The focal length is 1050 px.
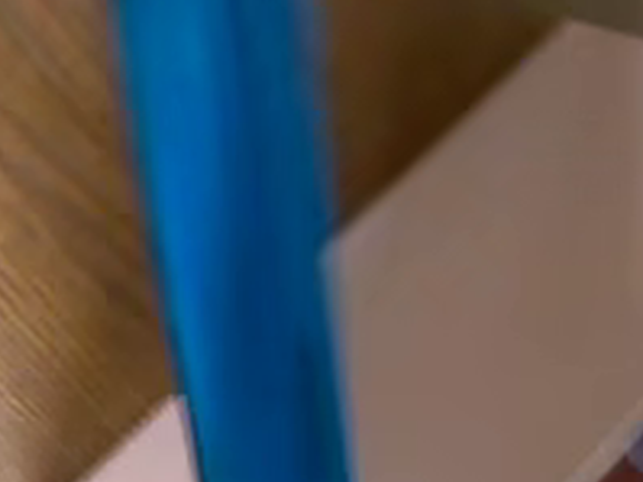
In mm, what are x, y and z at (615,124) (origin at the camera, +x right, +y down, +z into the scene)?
(69, -27, 249)

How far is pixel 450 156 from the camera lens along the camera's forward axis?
0.865 ft

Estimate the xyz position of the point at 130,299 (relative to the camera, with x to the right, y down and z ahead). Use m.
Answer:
(-0.041, 0.013, 0.228)

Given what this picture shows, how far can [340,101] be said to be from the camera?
245 millimetres

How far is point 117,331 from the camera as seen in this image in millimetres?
229

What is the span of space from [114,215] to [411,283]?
68 millimetres

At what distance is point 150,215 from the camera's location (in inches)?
8.77

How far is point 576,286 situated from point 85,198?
4.04 inches

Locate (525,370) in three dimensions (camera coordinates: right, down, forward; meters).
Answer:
(0.041, 0.026, 0.209)

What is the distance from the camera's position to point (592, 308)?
21.3 cm

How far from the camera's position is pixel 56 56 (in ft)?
0.648

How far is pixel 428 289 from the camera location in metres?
0.234

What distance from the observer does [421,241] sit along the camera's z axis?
24.5cm

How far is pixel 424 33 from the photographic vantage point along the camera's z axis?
0.833ft
